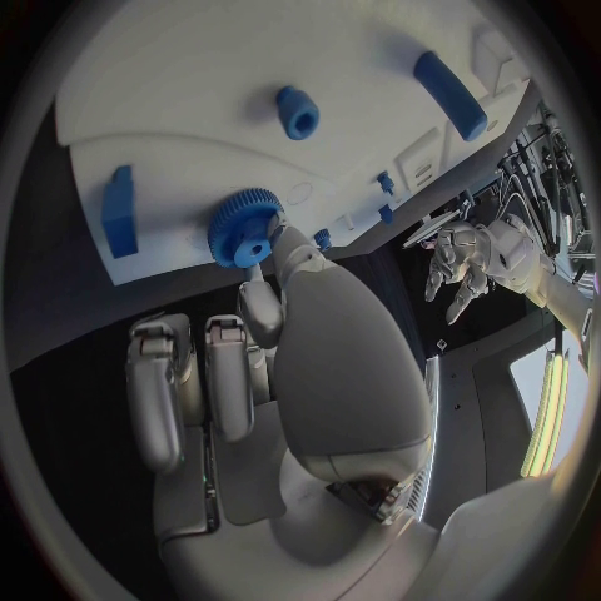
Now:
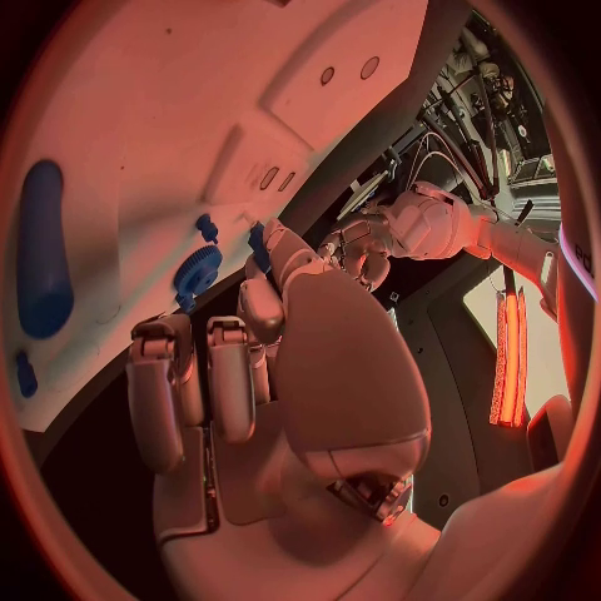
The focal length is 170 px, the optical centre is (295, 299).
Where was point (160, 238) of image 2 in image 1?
[368, 163]
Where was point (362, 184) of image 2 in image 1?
[433, 218]
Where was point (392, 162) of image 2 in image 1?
[465, 202]
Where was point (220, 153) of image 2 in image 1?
[422, 135]
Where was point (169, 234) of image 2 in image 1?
[371, 166]
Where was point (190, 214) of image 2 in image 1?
[386, 162]
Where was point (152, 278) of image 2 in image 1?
[333, 193]
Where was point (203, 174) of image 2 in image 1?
[410, 141]
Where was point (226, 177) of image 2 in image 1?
[417, 152]
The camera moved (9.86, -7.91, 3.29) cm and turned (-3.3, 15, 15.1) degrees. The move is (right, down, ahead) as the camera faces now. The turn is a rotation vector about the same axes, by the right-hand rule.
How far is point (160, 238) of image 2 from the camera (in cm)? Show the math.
Match in image 1: (368, 163)
Lens distortion: too large to triangulate
Estimated depth ≈ 9.4 cm
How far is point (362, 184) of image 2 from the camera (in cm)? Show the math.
Match in image 1: (433, 218)
Lens distortion: too large to triangulate
Estimated depth ≈ 140.6 cm
